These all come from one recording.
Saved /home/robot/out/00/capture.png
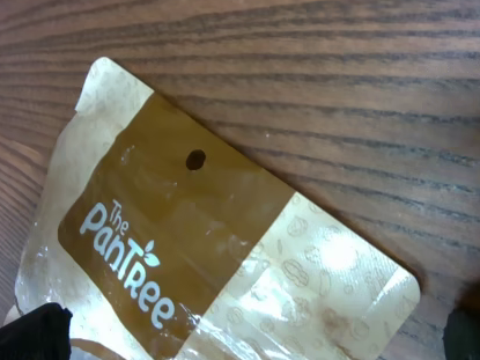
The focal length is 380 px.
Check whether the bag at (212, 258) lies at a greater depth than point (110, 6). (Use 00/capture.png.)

Nope

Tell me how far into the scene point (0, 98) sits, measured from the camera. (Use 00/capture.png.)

23.3 centimeters

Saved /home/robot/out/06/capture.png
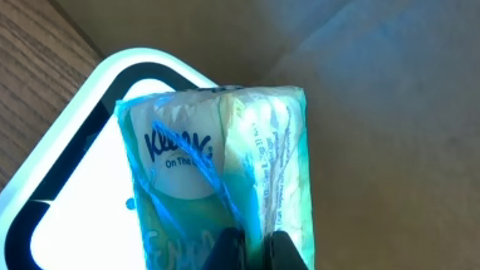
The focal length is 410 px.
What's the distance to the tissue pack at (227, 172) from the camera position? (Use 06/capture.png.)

8.4 centimeters

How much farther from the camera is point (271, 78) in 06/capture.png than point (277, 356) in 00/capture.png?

8.3 centimeters

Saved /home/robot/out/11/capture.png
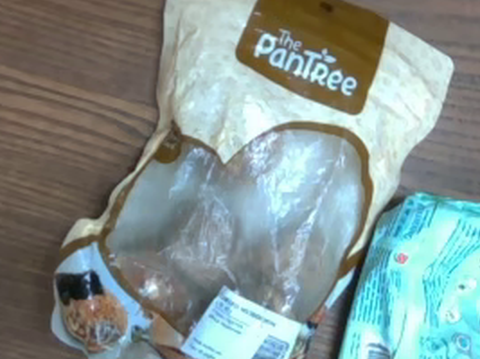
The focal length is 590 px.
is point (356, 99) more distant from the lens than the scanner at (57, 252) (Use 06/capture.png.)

Yep

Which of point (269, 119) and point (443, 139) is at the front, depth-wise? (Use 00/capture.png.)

Point (443, 139)

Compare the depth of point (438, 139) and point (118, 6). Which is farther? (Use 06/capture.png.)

Point (118, 6)

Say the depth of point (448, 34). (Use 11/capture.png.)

33.0 centimeters

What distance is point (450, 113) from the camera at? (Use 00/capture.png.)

9.1 centimeters

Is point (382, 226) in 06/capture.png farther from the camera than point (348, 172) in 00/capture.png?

Yep

